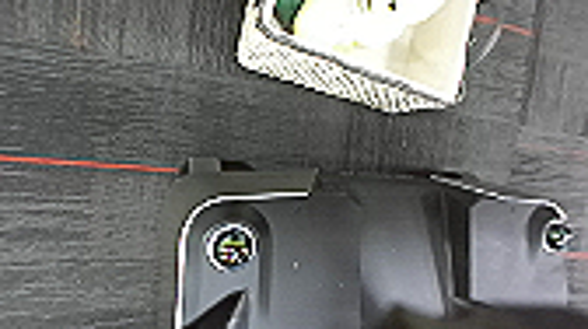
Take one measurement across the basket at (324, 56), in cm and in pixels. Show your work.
Real size ~ 40.6 cm
Opposite edges: (239, 56), (463, 56)
Size in the image = 463 - 239 = 224 px
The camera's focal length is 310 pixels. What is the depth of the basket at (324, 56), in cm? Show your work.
Depth = focal length * real size / size in the image = 310 * 40.6 / 224 = 56.2 cm
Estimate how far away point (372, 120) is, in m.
0.720
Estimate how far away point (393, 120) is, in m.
0.741
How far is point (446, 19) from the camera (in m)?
0.604
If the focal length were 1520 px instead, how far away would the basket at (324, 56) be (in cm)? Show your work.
Depth = focal length * real size / size in the image = 1520 * 40.6 / 224 = 275.5 cm
